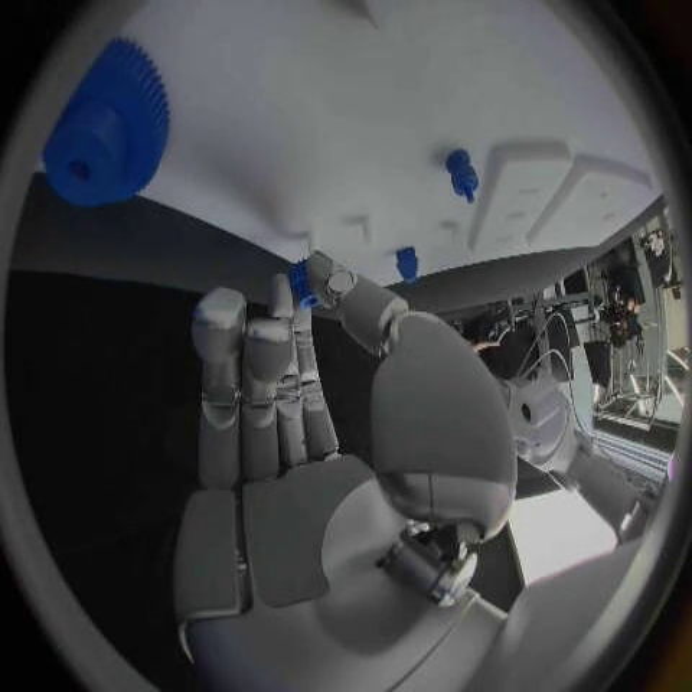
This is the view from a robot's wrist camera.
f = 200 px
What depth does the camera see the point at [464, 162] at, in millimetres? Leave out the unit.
68

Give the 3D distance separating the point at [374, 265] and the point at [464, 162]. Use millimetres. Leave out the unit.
135

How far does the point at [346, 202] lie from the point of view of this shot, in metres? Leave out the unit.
0.107

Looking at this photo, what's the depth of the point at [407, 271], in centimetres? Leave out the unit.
16.8

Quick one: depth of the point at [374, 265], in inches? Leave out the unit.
7.9

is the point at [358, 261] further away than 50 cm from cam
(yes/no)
no

